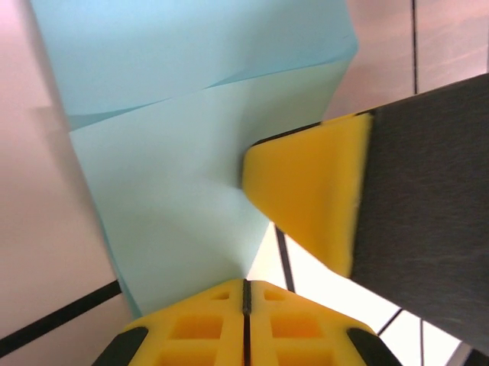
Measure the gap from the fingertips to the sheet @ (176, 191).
4.0 cm
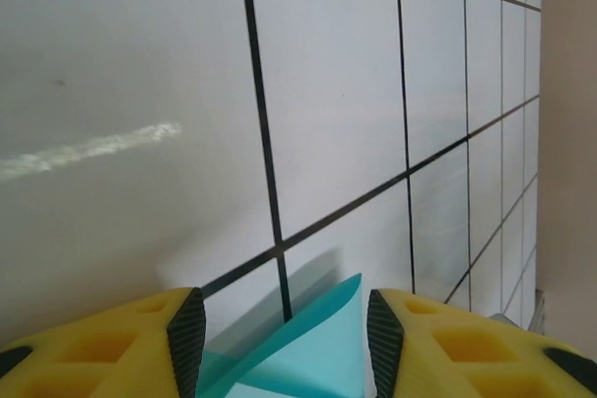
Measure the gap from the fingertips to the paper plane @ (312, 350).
4.5 cm
